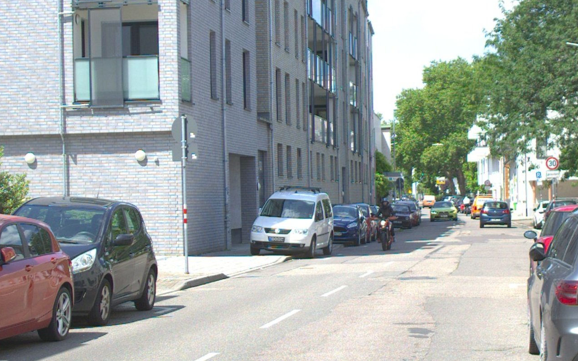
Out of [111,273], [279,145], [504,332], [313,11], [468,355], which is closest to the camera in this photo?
[468,355]

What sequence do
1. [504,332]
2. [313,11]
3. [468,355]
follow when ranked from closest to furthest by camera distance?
[468,355], [504,332], [313,11]

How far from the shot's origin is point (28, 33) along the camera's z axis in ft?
135

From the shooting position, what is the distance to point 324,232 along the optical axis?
42447mm

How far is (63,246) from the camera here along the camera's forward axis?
17.7 m

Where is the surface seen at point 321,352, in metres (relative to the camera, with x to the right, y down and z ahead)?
(0.31, 1.64, 14.90)

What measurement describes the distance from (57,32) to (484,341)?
87.5ft

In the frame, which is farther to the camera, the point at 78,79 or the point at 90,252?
the point at 78,79

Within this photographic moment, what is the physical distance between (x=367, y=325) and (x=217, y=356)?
3802mm

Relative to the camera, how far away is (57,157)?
135ft

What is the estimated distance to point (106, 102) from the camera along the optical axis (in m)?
40.8

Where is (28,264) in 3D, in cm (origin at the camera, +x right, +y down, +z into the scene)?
(-273, 87, 1617)

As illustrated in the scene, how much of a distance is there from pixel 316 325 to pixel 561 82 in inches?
2471

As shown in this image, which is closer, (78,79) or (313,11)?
(78,79)

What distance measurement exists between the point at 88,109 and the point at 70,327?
78.1 feet

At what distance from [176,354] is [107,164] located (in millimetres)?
26418

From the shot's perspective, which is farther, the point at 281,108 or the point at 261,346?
the point at 281,108

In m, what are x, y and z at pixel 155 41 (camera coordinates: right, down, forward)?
(-4.07, -4.22, 47.36)

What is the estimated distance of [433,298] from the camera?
23.0 metres

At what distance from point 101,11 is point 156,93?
132 inches

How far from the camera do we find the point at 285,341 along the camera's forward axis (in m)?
16.2

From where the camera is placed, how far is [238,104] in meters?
47.1

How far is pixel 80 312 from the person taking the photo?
58.6ft
